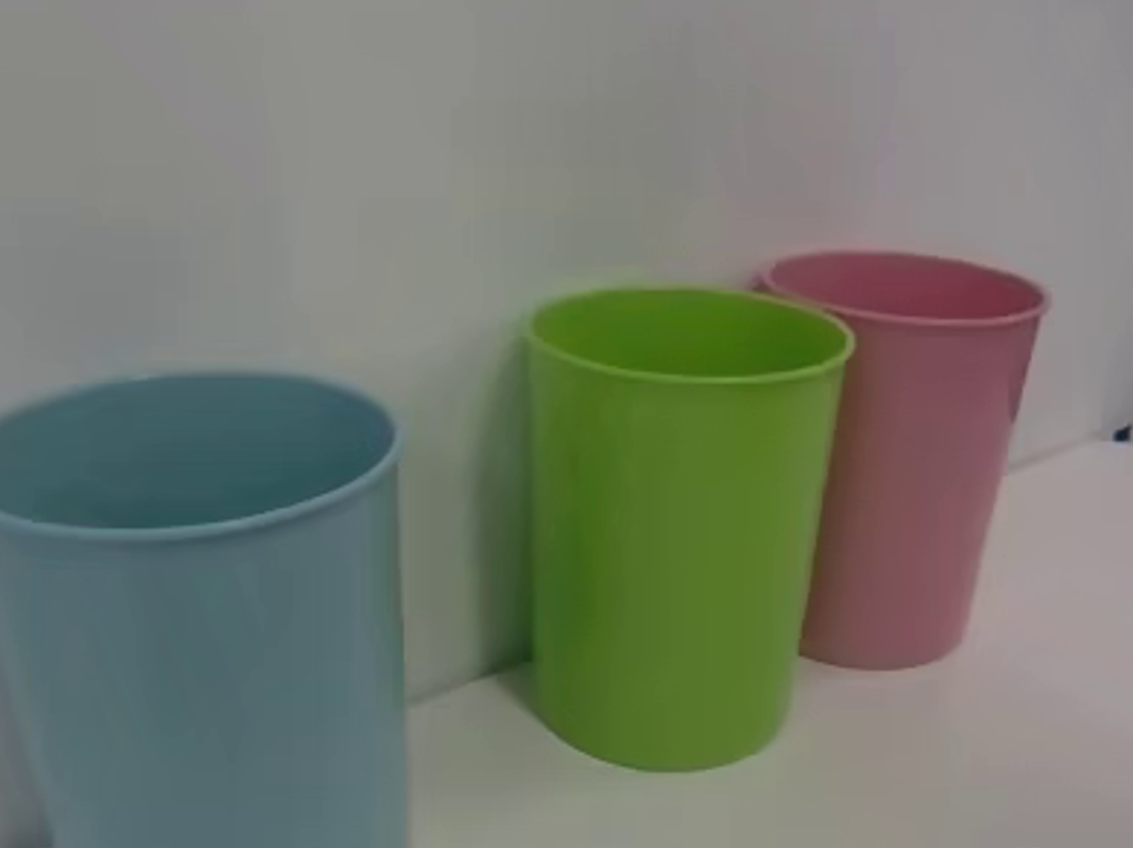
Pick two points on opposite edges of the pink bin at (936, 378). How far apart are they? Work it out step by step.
True span ≈ 26.4 cm
Endpoints: (902, 254), (902, 666)
Apparent span = 666 − 254 = 412 px
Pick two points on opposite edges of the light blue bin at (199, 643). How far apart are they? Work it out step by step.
True span ≈ 14.5 cm
Endpoints: (12, 694), (401, 684)
Apparent span = √((401 − 12)² + (694 − 684)²) = 389 px
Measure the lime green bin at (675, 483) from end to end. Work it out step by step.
True span ≈ 26.3 cm
Endpoints: (691, 291), (691, 768)
Apparent span = 768 − 291 = 477 px
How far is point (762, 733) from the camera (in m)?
0.630
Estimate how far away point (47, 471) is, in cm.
46.3
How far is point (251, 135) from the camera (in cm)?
48.7
